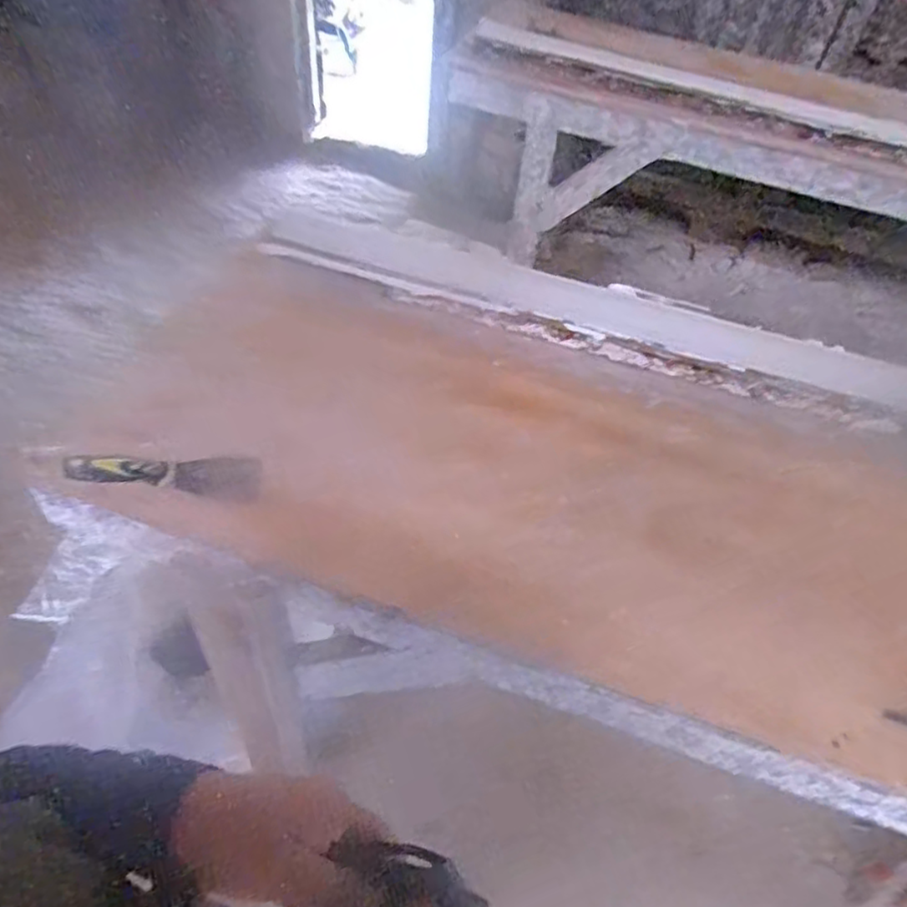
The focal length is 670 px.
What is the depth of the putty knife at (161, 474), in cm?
70.0
